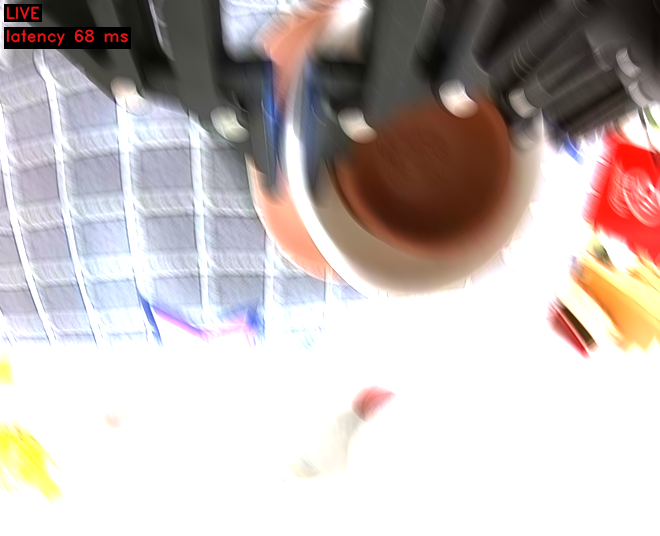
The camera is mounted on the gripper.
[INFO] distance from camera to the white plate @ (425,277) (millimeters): 138
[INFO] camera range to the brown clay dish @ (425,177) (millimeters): 131
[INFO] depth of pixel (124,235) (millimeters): 163
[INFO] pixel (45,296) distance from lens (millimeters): 155
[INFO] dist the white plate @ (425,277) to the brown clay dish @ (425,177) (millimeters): 43
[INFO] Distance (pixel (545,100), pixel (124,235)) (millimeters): 217
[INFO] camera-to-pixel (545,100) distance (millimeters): 86
